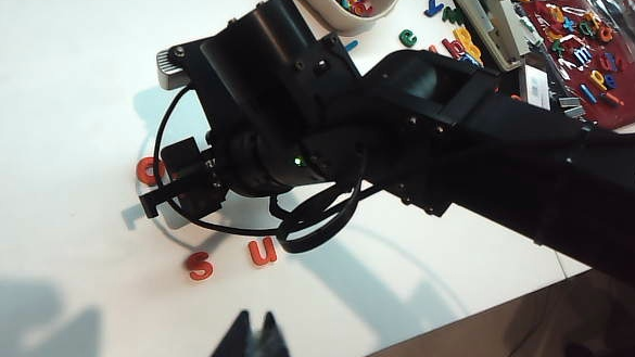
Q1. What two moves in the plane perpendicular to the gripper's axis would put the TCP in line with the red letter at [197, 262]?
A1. 85 millimeters to the left, 225 millimeters down

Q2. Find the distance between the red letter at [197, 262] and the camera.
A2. ~425 millimeters

